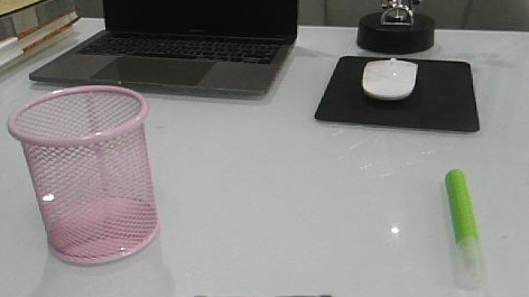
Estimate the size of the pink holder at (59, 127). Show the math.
Physical size ~ 12.7 cm
Edges: (75, 88), (91, 262)
Size in the image = sqrt((91 - 75)**2 + (262 - 88)**2) = 175 px
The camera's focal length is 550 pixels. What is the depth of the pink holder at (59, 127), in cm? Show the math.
Depth = focal length * physical size / size in the image = 550 * 12.7 / 175 = 39.9 cm
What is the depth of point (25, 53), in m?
0.76
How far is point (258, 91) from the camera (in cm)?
62.5
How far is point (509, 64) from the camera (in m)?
0.70
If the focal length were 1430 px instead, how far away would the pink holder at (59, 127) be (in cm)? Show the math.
Depth = focal length * physical size / size in the image = 1430 * 12.7 / 175 = 103.8 cm
